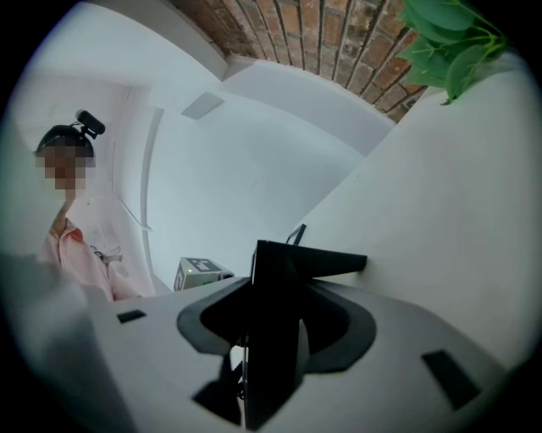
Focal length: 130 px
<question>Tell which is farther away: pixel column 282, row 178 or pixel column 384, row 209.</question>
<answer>pixel column 282, row 178</answer>
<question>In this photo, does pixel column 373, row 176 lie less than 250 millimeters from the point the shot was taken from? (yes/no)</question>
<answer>Yes.</answer>
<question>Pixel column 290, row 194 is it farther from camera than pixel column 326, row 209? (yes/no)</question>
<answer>Yes.</answer>
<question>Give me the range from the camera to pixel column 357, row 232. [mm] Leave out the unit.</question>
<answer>156</answer>
